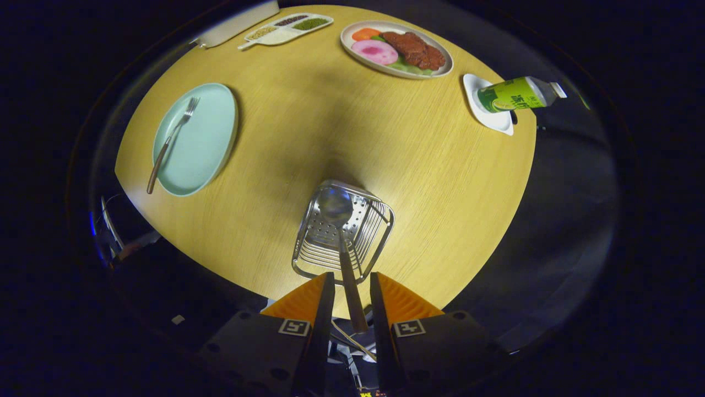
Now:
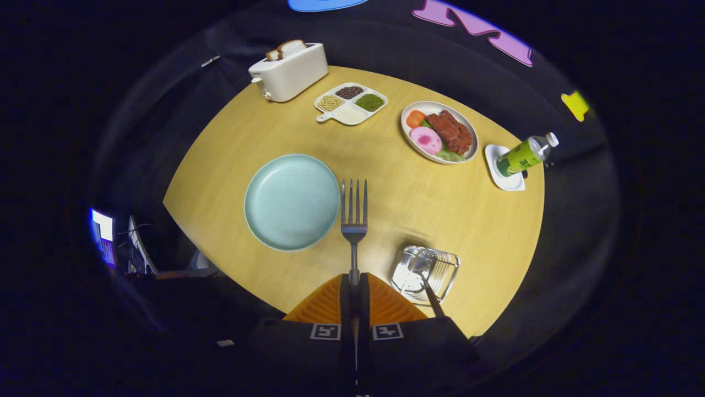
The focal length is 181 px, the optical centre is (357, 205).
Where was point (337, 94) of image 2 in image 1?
[275, 24]
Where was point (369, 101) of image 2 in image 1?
[309, 22]
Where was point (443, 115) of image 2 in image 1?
[407, 35]
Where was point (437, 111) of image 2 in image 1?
[399, 32]
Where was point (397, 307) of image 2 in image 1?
on the gripper
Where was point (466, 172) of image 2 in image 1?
[432, 91]
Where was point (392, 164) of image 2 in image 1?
[318, 74]
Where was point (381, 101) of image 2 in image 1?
[324, 21]
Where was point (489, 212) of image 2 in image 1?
[462, 148]
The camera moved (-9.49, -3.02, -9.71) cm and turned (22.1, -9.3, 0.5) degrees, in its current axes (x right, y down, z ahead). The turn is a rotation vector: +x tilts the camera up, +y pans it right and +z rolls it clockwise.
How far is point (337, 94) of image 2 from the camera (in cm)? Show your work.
In image 1: (275, 24)
Lens distortion: too large to triangulate
Depth by eye ≈ 40.2 cm
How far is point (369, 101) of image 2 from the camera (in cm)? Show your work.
In image 1: (309, 22)
Lens distortion: too large to triangulate
Depth by eye ≈ 39.3 cm
